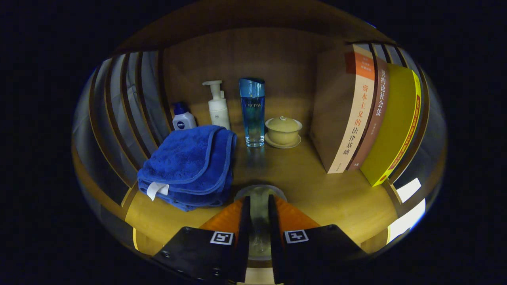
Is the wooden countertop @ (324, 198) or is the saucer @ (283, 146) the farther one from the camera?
the saucer

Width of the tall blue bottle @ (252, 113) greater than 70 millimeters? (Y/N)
N

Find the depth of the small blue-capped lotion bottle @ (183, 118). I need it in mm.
308 millimeters

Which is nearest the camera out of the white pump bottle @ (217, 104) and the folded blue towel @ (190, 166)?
the folded blue towel

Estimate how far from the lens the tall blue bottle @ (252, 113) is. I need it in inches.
11.1 inches

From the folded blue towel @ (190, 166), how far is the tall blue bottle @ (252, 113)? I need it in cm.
18.5 centimeters

